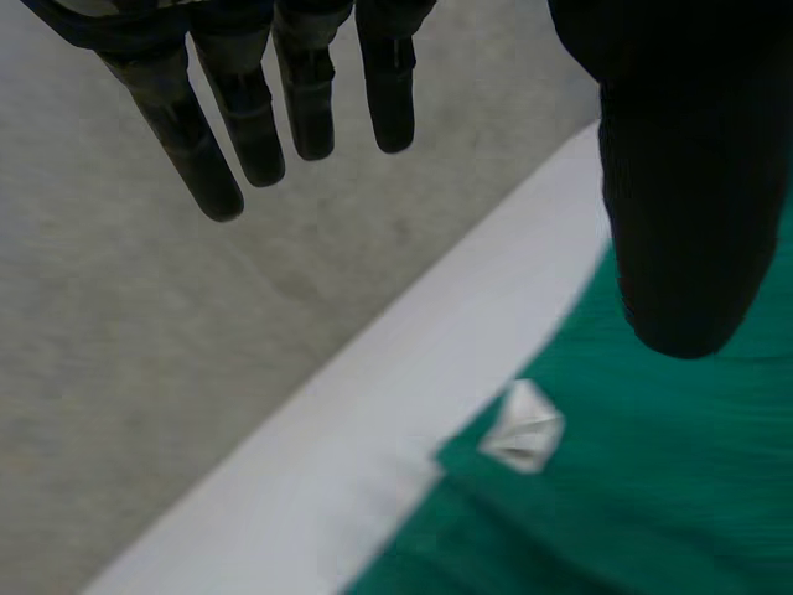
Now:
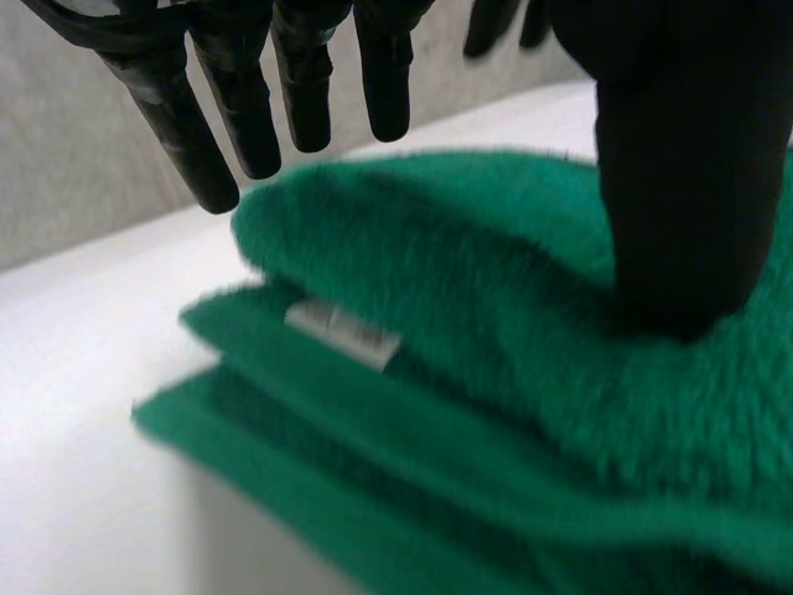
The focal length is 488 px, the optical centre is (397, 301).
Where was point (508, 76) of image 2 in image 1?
[549, 133]
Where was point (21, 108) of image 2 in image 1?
[191, 328]
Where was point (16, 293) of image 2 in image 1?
[236, 485]
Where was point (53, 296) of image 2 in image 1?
[271, 478]
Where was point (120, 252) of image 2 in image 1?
[301, 418]
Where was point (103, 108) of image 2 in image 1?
[246, 303]
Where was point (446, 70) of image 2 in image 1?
[496, 152]
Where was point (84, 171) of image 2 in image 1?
[247, 360]
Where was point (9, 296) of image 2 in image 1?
[232, 491]
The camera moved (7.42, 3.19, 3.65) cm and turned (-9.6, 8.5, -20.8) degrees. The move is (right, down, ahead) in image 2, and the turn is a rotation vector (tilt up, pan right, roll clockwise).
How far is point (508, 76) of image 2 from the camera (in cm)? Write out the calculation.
In image 1: (549, 133)
Lens distortion: small
Corrected for the turn = (549, 133) rotated by (9.6, -8.5, 20.8) degrees = (546, 102)
Shift in x = 546 - 508 = 38 px
Pixels from centre = 546 - 397 = 149 px
Depth = (focal length * move right - pixels from centre * move ahead) / shift = (488 * 7.42 - 149 * 3.65) / 38 = (3620.96 - 543.85) / 38 = 3077.11 / 38 = 81.0 cm
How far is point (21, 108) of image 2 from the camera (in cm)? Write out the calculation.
In image 1: (191, 328)
Lens distortion: small
Corrected for the turn = (191, 328) rotated by (9.6, -8.5, 20.8) degrees = (116, 150)
Shift in x = 116 - 21 = 95 px
Pixels from centre = 116 - 397 = -281 px
Depth = (focal length * move right - pixels from centre * move ahead) / shift = (488 * 7.42 - (-281) * 3.65) / 95 = (3620.96 - (-1025.65)) / 95 = 4646.61 / 95 = 48.9 cm
